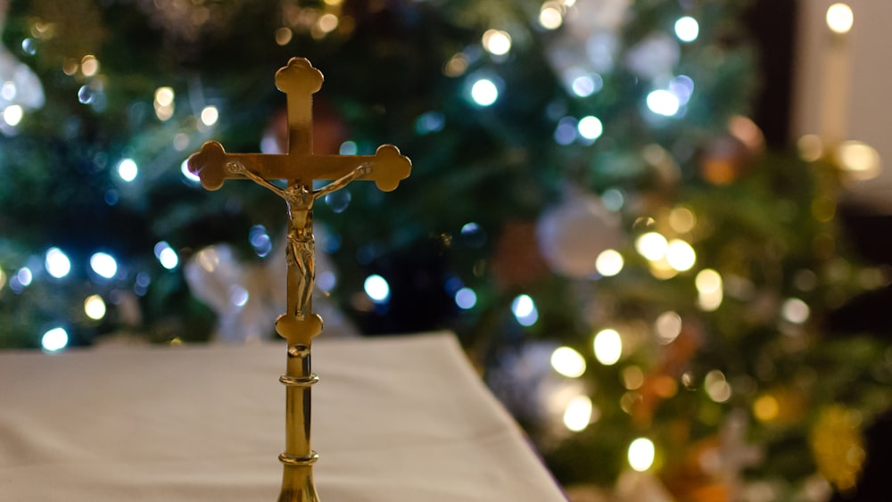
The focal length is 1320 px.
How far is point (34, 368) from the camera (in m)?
0.925
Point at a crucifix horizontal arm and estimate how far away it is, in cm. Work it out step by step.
Position in the image: (300, 166)
Edges: (189, 164), (410, 168)
Size in the image = √((410 - 189)² + (168 - 164)²) = 221 px
Actual size ≈ 11.5 cm
Depth = focal length · actual size / size in the image = 1320 · 11.5 / 221 = 68.7 cm
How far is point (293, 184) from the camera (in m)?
0.679
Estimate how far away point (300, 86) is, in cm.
68.0
